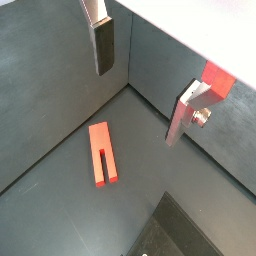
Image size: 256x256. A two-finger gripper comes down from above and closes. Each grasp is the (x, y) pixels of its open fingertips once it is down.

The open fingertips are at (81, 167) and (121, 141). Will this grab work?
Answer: Yes

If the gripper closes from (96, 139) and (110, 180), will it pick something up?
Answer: No

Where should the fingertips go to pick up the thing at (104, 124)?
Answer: [[87, 157], [117, 149]]

